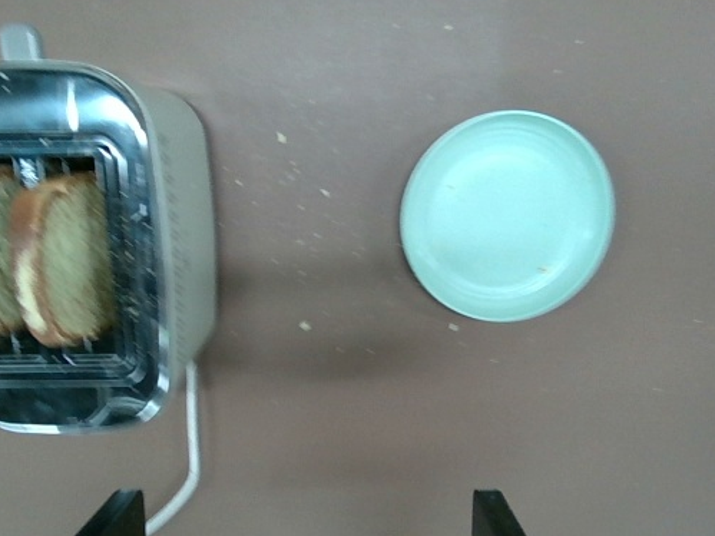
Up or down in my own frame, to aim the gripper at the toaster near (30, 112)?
up

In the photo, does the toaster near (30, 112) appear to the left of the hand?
yes

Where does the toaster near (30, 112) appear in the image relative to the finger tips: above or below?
above

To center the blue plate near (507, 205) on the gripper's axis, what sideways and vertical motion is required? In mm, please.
right by 168 mm, up by 112 mm

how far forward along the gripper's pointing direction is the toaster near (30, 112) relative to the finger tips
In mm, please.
187 mm

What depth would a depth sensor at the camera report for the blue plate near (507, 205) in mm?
539 mm

